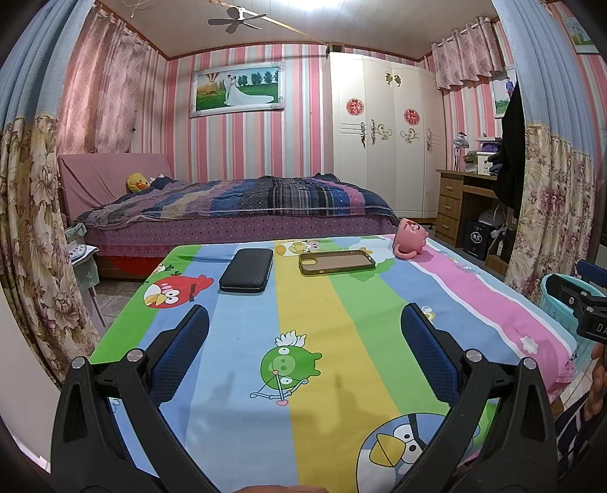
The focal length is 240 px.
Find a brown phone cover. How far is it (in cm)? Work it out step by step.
Position in the image: (346, 261)
Edges: (298, 265), (371, 258)
Size in pixels = √((371 − 298)² + (265 − 258)²) = 73 px
Actual size ≈ 15.7 cm
Depth = focal length × actual size ÷ size in pixels = 240 × 15.7 ÷ 73 = 51.6 cm
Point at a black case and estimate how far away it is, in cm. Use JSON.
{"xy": [247, 272], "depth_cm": 41.1}
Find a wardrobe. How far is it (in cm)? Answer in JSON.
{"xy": [384, 113], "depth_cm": 239.0}
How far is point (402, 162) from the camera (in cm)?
257.3
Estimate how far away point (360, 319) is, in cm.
30.2
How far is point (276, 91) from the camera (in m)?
2.729
